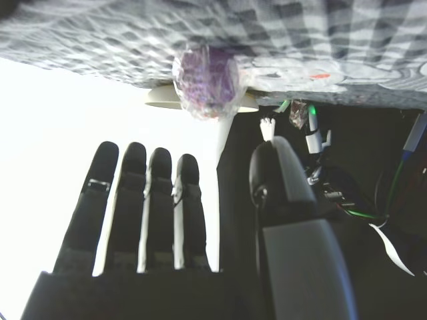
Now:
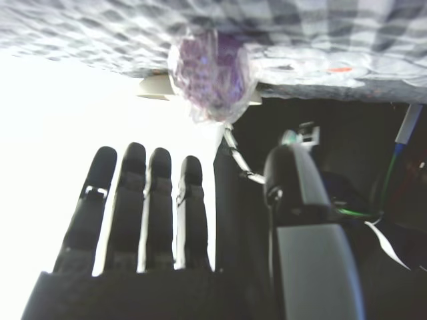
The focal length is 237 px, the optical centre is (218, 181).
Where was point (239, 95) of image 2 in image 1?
[230, 96]
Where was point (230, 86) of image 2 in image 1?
[221, 88]
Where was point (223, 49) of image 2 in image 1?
[215, 60]
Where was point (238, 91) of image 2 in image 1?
[228, 93]
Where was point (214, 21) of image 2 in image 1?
[206, 38]
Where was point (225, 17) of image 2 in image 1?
[214, 35]
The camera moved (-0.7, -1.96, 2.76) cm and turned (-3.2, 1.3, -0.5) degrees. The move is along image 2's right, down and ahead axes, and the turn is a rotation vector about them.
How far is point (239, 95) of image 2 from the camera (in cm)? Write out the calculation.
Same point in image 1: (230, 96)
Lens distortion: small
Without the rotation = (230, 96) rotated by (3.2, -1.3, 0.5) degrees = (226, 81)
Shift in y = 81 - 95 = -14 px
Pixels from centre = 81 - 181 = -100 px
Depth = (focal length * move down - pixels from centre * move ahead) / shift = (237 * (-1.96) - (-100) * 2.76) / (-14) = (-464.52 - (-276)) / (-14) = -188.52 / (-14) = 13.5 cm
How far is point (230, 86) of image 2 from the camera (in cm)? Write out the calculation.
Same point in image 1: (221, 88)
Lens distortion: small
Without the rotation = (221, 88) rotated by (3.2, -1.3, 0.5) degrees = (217, 72)
Shift in y = 72 - 86 = -14 px
Pixels from centre = 72 - 181 = -109 px
Depth = (focal length * move down - pixels from centre * move ahead) / shift = (237 * (-1.96) - (-109) * 2.76) / (-14) = (-464.52 - (-300.84)) / (-14) = -163.68 / (-14) = 11.7 cm
